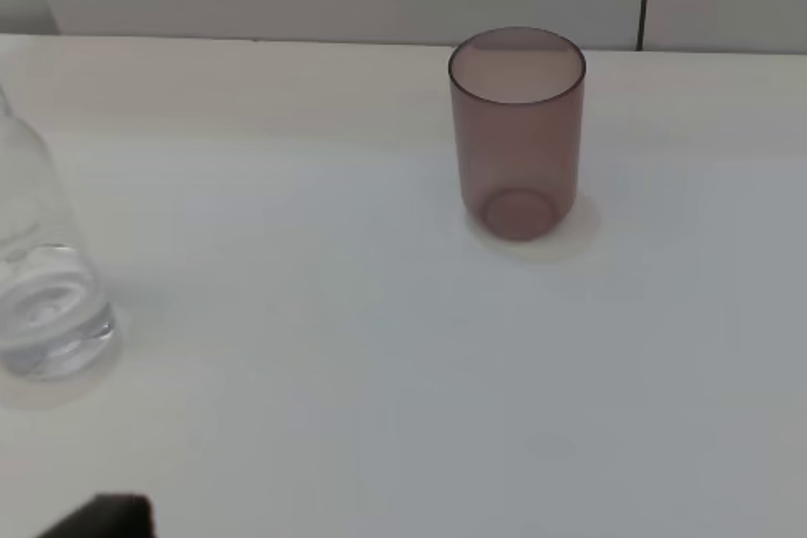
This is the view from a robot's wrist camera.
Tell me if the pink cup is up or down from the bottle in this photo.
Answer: up
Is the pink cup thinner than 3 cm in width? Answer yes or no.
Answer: no
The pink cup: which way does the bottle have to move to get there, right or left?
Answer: right
